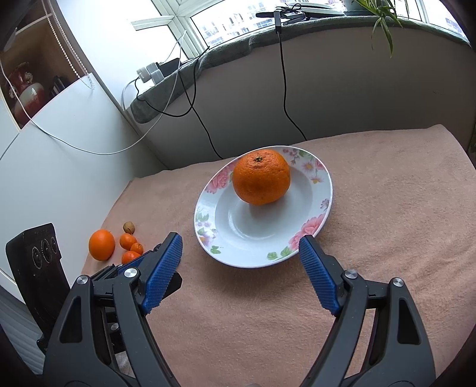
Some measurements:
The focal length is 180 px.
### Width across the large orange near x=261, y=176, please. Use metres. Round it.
Probably around 0.07 metres.

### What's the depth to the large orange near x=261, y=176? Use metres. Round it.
The camera is 0.20 metres from the large orange near x=261, y=176.

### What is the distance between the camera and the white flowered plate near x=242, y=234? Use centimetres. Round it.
Roughly 22 centimetres from the viewpoint.

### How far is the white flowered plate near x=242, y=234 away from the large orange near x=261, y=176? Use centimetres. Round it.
8 centimetres

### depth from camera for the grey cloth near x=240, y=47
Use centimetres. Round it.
Approximately 30 centimetres.

